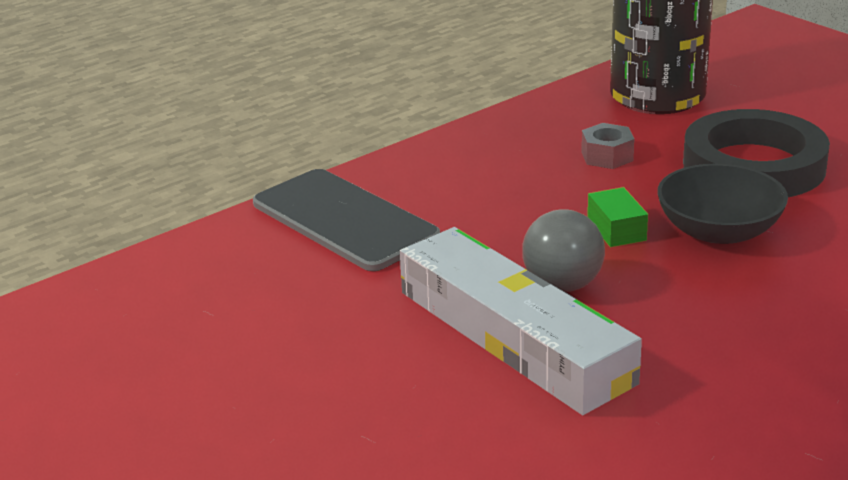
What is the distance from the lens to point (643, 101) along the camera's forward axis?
118.6 cm

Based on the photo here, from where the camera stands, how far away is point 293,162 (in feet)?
8.63

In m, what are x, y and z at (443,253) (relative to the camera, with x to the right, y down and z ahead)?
(0.013, 0.009, 0.937)

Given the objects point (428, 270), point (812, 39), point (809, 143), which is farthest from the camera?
point (812, 39)

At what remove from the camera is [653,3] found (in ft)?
3.74

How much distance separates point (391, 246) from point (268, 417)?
20.1cm

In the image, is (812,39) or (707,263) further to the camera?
(812,39)

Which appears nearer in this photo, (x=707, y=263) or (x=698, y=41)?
(x=707, y=263)

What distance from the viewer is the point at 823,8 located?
2.91 meters

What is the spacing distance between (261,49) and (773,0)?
1.13 meters

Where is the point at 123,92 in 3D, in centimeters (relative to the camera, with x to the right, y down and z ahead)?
(-64.2, -31.5, 294.4)

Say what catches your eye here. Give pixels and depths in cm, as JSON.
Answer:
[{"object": "nut", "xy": [607, 145], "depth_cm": 110.1}]

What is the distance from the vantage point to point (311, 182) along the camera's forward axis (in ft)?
3.58

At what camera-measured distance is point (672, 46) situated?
1.16 m

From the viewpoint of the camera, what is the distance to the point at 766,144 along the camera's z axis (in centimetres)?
113.4

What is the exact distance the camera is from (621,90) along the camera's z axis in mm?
1197

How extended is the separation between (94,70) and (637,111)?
6.836ft

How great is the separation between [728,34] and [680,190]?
0.36 m
